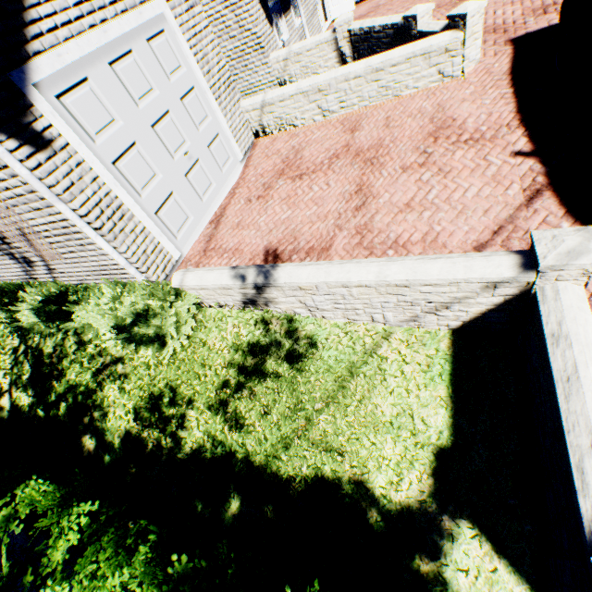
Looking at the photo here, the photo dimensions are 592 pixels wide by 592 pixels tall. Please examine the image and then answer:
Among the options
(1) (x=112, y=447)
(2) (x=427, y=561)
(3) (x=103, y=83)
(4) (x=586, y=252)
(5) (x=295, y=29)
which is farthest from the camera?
(5) (x=295, y=29)

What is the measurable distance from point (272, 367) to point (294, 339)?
52 cm

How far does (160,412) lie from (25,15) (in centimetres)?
525

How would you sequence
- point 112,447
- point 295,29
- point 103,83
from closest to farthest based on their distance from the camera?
1. point 103,83
2. point 112,447
3. point 295,29

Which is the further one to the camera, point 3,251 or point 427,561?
point 3,251

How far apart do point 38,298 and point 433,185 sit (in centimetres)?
744

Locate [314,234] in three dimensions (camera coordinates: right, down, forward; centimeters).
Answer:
(32, -109, 525)

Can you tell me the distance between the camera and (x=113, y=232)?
4359mm

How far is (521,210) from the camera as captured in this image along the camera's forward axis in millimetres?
4246

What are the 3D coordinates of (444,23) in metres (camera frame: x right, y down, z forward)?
(2.83, -5.18, 5.63)

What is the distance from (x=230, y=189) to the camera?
7.05m

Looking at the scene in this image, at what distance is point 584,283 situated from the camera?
8.90 feet

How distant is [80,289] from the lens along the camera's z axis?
5.16m

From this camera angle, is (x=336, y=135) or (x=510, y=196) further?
(x=336, y=135)

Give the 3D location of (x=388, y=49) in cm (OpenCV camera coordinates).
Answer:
(220, -582, 699)

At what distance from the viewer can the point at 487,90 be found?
17.6 ft

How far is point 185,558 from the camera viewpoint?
7.68 feet

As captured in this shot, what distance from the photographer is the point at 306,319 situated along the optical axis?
15.0 feet

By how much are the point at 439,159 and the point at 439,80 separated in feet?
7.09

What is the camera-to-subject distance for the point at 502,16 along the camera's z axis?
664 centimetres

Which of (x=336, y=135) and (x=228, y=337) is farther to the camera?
(x=336, y=135)

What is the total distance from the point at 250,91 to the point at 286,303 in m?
8.25

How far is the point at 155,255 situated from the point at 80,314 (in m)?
1.68
